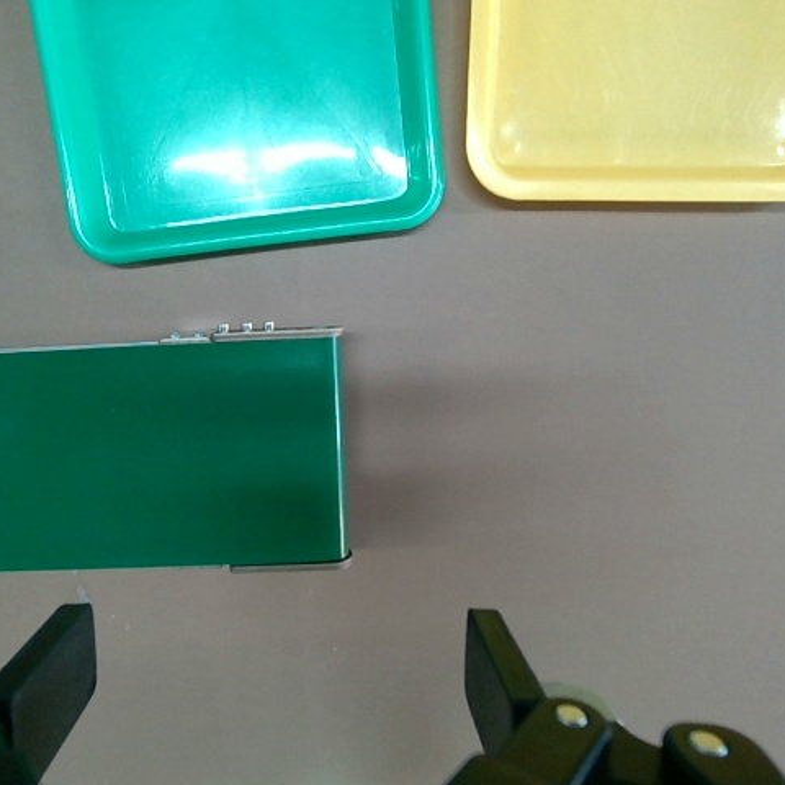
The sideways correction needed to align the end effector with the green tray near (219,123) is 61 millimetres to the left.
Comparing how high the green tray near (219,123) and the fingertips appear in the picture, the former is higher.
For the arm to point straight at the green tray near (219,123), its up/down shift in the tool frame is 214 millimetres up.
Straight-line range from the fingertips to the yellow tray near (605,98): 420 millimetres.
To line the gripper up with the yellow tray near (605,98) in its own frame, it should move 202 millimetres to the right and 229 millimetres up.
